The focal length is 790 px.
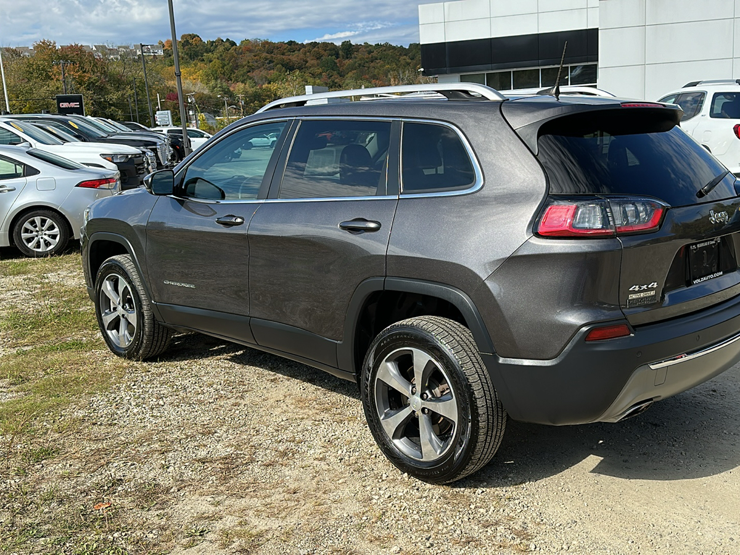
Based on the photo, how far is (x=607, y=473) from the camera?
12.2 feet

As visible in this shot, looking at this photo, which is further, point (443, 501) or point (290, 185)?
point (290, 185)

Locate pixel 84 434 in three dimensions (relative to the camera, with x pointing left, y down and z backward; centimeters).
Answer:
(159, 87, -448)

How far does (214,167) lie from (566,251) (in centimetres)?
257

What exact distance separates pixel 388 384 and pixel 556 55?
33553 millimetres

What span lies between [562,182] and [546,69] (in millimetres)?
34419

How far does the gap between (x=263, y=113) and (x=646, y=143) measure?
222 centimetres

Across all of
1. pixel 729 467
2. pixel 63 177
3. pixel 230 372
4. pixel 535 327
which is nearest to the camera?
pixel 535 327

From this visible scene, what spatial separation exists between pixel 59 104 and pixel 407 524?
1330 inches

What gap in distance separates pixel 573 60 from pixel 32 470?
34679 mm

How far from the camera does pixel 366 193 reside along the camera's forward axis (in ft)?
12.6

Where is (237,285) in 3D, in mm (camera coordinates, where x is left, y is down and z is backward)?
(754, 47, -4558)

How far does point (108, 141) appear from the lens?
18.7 meters

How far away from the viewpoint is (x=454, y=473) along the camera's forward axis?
3.51 metres

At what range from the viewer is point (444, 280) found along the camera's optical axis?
3372mm

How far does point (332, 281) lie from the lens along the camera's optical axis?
154 inches

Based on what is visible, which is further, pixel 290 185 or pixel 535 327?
pixel 290 185

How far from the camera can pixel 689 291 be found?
3.36 meters

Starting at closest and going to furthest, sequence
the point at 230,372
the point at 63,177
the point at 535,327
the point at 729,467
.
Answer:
the point at 535,327 → the point at 729,467 → the point at 230,372 → the point at 63,177

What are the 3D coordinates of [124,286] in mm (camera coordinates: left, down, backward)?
(1709, 62, -5595)

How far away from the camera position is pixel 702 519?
10.7 ft

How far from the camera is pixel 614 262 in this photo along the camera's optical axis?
3.06 m
